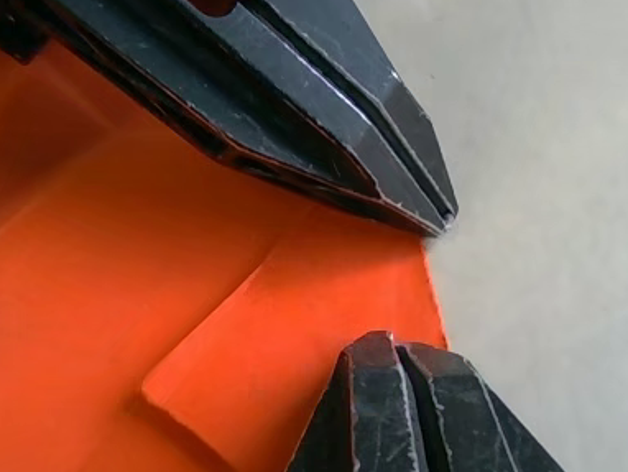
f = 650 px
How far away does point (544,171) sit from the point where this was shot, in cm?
12.4 cm
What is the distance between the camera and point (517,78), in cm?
13.6 cm
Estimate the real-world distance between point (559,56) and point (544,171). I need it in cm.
3.2 cm
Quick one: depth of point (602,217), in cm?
11.8 cm
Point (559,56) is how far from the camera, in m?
0.139 m
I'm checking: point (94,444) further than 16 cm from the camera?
no
